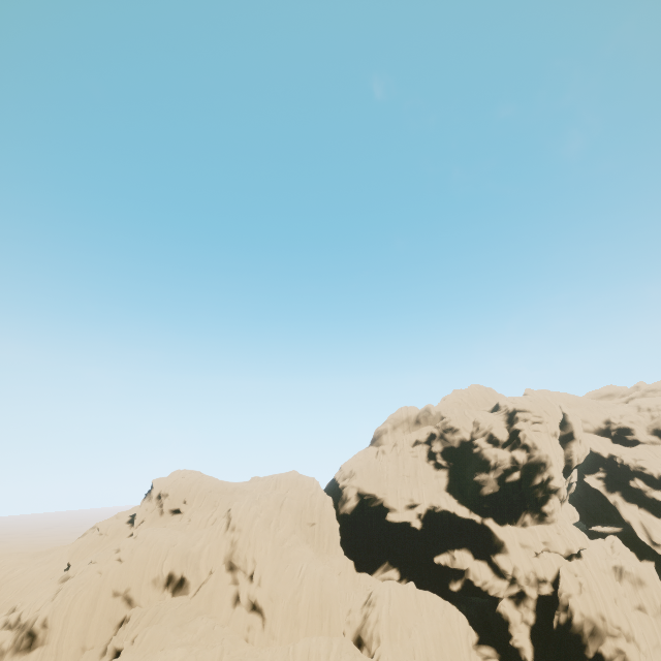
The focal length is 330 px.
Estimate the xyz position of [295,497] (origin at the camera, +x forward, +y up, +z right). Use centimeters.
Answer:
(5300, -2675, -555)

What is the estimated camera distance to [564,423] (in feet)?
180

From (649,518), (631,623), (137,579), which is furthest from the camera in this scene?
(649,518)

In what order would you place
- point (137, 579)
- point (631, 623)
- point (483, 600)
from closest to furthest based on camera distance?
1. point (137, 579)
2. point (631, 623)
3. point (483, 600)

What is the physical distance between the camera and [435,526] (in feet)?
162

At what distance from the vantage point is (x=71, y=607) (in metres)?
31.7

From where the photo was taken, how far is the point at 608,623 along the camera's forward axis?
3666 cm

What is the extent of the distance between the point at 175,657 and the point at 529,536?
43.4 metres

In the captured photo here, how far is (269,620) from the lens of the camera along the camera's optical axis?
3312cm

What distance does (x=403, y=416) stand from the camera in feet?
225

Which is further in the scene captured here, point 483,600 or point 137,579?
point 483,600

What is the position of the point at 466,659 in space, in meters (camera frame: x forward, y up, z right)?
(36.78, -36.61, 15.11)

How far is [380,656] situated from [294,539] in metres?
16.1

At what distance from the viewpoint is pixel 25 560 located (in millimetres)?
52750

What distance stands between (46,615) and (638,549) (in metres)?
74.0

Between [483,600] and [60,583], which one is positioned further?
[483,600]

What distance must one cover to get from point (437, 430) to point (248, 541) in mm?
37419

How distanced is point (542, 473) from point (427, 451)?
59.6 ft

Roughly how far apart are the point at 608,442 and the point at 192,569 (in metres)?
74.8

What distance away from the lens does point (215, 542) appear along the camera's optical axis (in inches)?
1574

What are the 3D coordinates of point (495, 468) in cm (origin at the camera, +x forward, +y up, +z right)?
(4956, -2068, 2470)

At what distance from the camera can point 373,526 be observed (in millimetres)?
53156

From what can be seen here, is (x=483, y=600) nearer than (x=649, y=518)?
Yes
